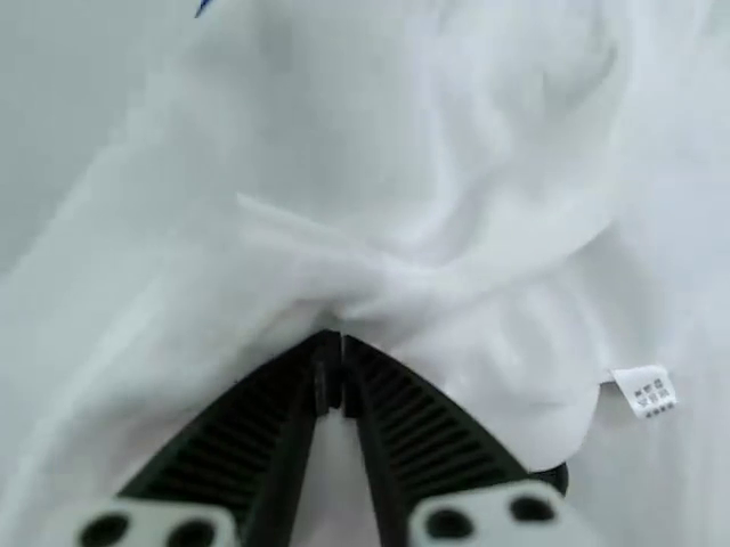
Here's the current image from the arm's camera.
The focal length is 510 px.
Query: how much deeper in the frame is the point at column 653, row 120 than the point at column 399, row 464
(in millimetres)
Result: 68mm
Query: How far is the point at column 367, row 374 located from the point at column 399, row 464? (in millimetres)
Result: 29mm
Query: Is the camera more than 100mm away from the point at column 686, row 391?
Result: Yes
Query: Order the point at column 724, row 260 and the point at column 367, row 374 by distance to the camera: which is closest?
Result: The point at column 367, row 374
Query: please estimate depth for the point at column 647, row 25
(in millimetres)
Result: 156mm
Query: Estimate the camera's range to the point at column 714, row 111. (in millimetres)
Result: 152mm
Query: Based on this photo, what's the distance between the point at column 647, row 25 and the point at column 686, row 391? (in millimetres)
Result: 111mm
